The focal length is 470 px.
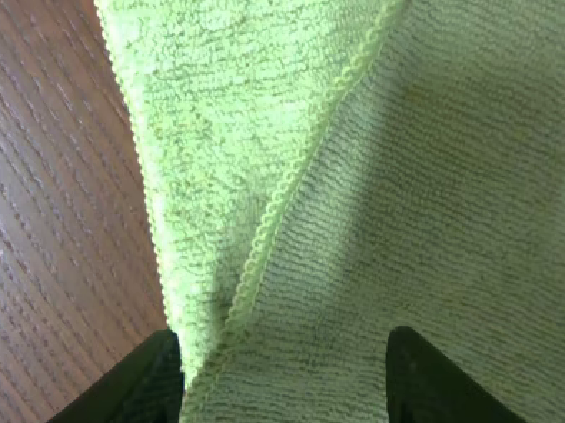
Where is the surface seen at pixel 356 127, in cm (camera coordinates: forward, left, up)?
(13.1, -2.1, 2.4)

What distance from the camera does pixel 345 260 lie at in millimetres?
130

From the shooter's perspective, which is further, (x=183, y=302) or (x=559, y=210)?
(x=559, y=210)

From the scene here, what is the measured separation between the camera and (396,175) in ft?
0.444

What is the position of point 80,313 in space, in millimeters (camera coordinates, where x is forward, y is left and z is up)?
(121, 53, -27)

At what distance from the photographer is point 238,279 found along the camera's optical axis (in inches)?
4.85

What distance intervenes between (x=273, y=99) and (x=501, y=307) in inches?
3.71

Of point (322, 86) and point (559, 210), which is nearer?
point (322, 86)

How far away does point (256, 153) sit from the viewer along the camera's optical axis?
0.124m

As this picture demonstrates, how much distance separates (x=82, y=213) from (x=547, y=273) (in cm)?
14.0

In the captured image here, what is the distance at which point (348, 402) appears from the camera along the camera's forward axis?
0.430 ft

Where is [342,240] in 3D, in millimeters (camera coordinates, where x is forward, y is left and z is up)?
(130, -17, -8)

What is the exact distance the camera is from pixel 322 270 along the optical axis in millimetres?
127

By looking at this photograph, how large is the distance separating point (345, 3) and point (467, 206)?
7.0 centimetres

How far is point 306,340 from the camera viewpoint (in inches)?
4.98

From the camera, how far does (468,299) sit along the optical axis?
142 mm

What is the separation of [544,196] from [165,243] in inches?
4.60

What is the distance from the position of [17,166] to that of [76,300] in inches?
1.46

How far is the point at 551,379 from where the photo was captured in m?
0.149

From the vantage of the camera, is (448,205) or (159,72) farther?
(448,205)

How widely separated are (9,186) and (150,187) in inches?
1.35
